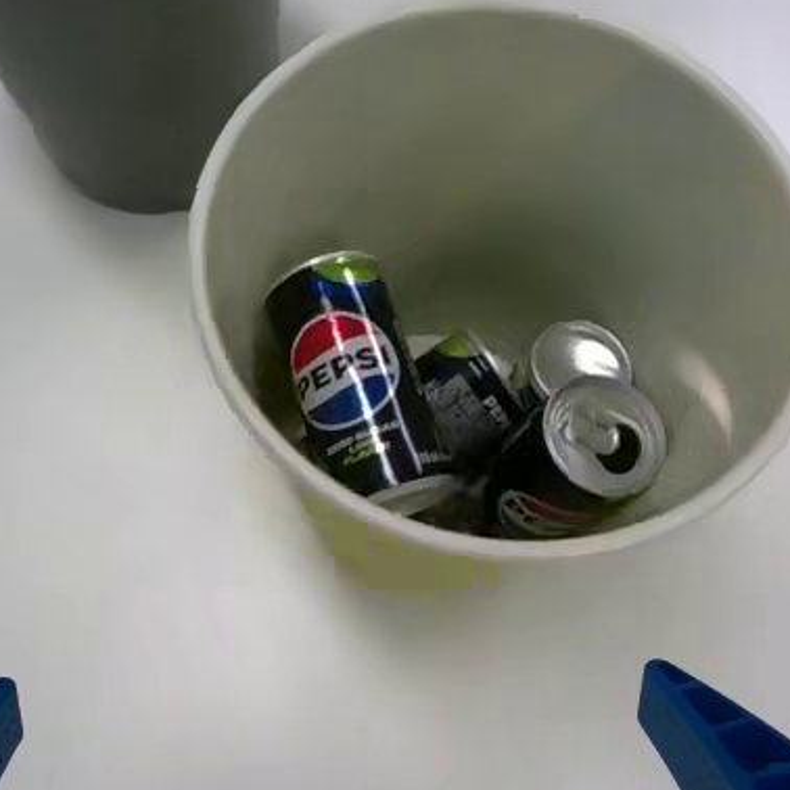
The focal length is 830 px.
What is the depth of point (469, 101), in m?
0.330
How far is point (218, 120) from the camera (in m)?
0.460
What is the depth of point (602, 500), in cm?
31.5
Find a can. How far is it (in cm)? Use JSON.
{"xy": [360, 398], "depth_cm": 32.5}
